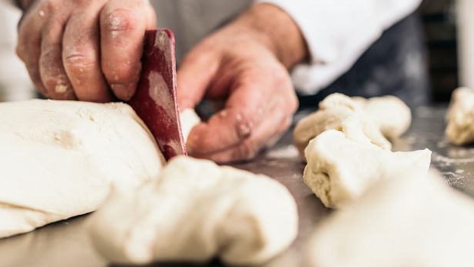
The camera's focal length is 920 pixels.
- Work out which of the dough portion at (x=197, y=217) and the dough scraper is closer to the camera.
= dough portion
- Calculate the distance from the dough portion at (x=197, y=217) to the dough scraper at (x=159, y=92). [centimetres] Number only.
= 17.9
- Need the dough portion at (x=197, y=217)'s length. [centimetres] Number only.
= 11.5
